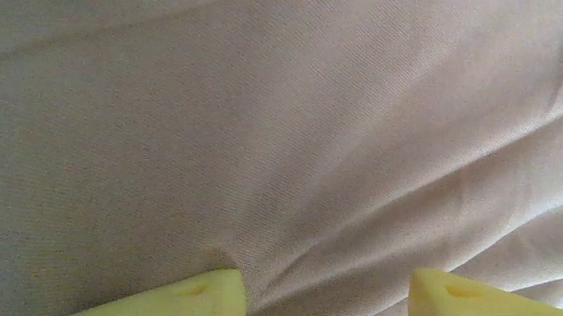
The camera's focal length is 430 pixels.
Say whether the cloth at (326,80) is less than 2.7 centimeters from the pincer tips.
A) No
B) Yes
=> A
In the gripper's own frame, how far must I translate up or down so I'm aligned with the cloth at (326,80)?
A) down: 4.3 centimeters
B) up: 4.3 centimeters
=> B
